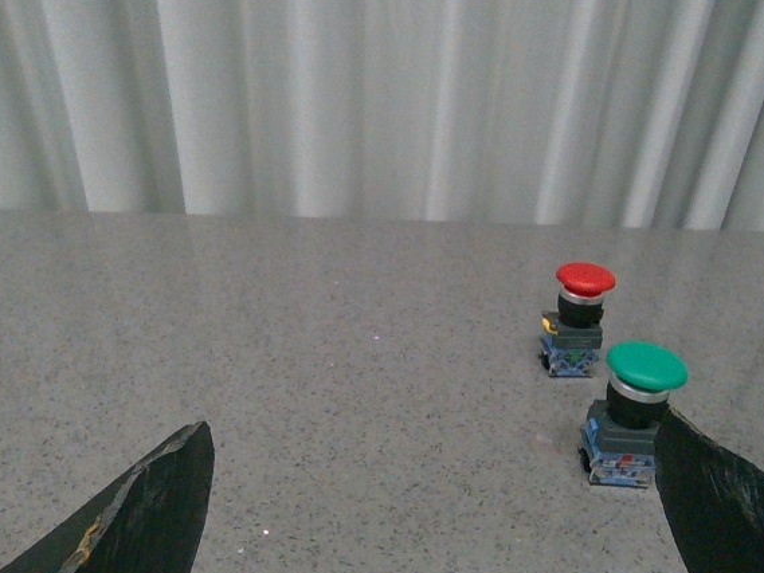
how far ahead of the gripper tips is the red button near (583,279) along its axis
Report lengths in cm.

Still 23.7 centimeters.

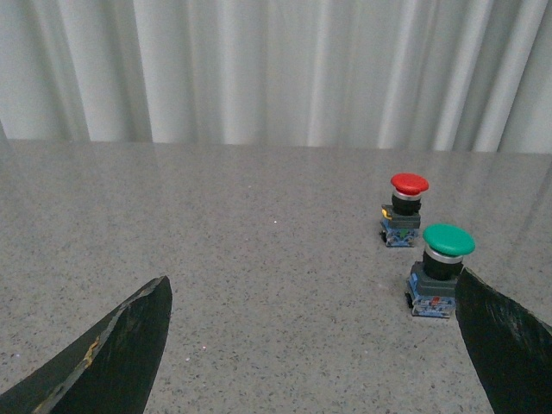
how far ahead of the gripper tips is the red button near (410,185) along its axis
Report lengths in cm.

Still 23.6 centimeters.

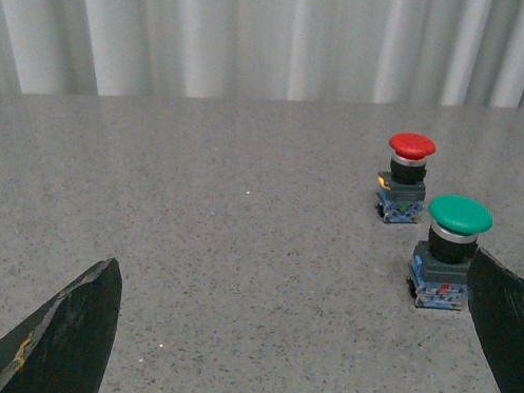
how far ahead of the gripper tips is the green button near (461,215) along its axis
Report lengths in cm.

Still 13.5 centimeters.

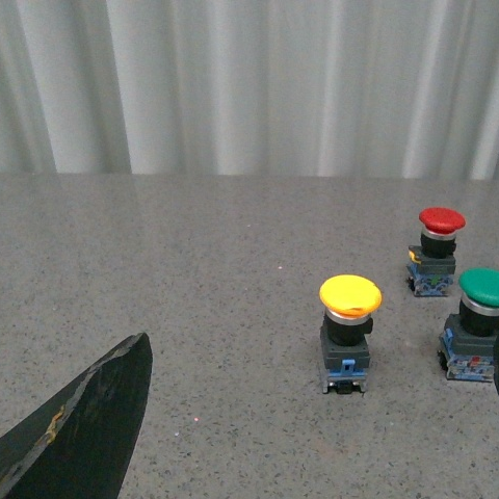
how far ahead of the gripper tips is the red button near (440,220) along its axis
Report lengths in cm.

Still 23.8 centimeters.

